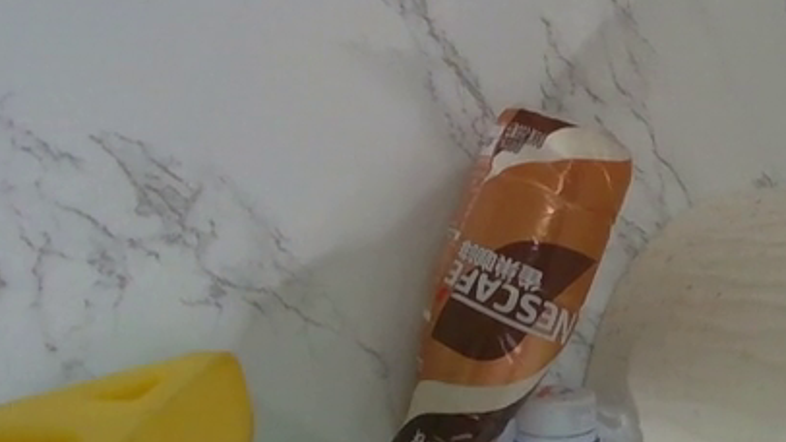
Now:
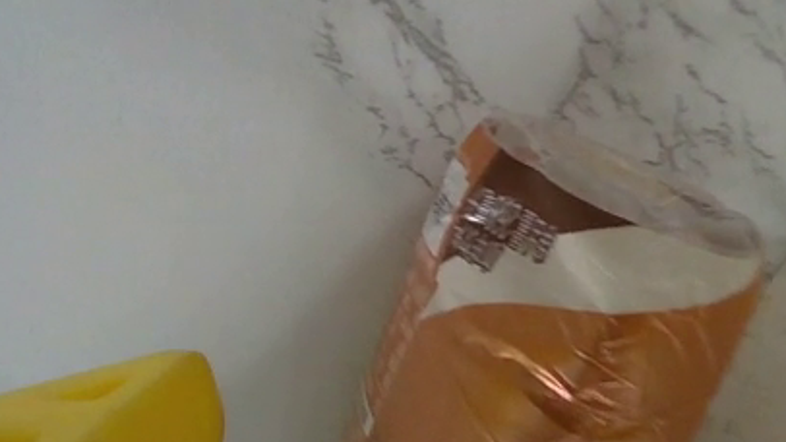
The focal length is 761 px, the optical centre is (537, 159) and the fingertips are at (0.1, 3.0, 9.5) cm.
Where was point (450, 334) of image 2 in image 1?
[499, 180]
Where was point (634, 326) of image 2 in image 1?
[580, 165]
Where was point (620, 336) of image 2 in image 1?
[574, 169]
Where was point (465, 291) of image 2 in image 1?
[507, 162]
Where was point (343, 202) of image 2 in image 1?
[432, 157]
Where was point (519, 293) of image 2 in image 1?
[531, 159]
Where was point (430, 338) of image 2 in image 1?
[489, 186]
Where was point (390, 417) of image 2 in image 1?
[470, 225]
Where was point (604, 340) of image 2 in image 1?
[567, 171]
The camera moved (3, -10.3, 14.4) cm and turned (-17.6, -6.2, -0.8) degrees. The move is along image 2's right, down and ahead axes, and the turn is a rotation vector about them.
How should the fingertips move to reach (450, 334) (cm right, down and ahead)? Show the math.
In image 1: (499, 180)
Lens distortion: small
Corrected for the turn = (499, 180) rotated by (17.6, 6.2, 0.8) degrees = (584, -60)
Parallax in y = -60 − 334 = -394 px
Pixels from centre = -60 − 159 = -219 px
Depth = (focal length × move down − pixels from centre × move ahead) ÷ parallax = (761 × (-10.3) − (-219) × 14.4) ÷ (-394) = (-7838.3 − (-3153.6)) ÷ (-394) = -4684.7 ÷ (-394) = 11.9 cm
Right of the camera = (x − centre x) × depth ÷ focal length = (450 − 537) × 11.9 ÷ 761 = -1.4 cm
Down from the camera = (y − centre y) × depth ÷ focal length = (334 − 159) × 11.9 ÷ 761 = 2.7 cm
Offset = (right, down, depth) − fingertips = (-1.4, 2.7, 11.9) − (0.1, 3.0, 9.5) = (-1.5, -0.3, 2.4) cm
Would the fingertips close on that exact spot? no
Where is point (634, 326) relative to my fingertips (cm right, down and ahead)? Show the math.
In image 1: (580, 165)
Lens distortion: small
Corrected for the turn = (580, 165) rotated by (17.6, 6.2, 0.8) degrees = (670, -76)
Parallax in y = -76 − 326 = -402 px
Pixels from centre = -76 − 159 = -235 px
Depth = (focal length × move down − pixels from centre × move ahead) ÷ parallax = (761 × (-10.3) − (-235) × 14.4) ÷ (-402) = (-7838.3 − (-3384)) ÷ (-402) = -4454.3 ÷ (-402) = 11.1 cm
Right of the camera = (x − centre x) × depth ÷ focal length = (634 − 537) × 11.1 ÷ 761 = 1.4 cm
Down from the camera = (y − centre y) × depth ÷ focal length = (326 − 159) × 11.1 ÷ 761 = 2.4 cm
Offset = (right, down, depth) − fingertips = (1.4, 2.4, 11.1) − (0.1, 3.0, 9.5) = (1.3, -0.6, 1.6) cm
Would the fingertips close on that exact spot? no
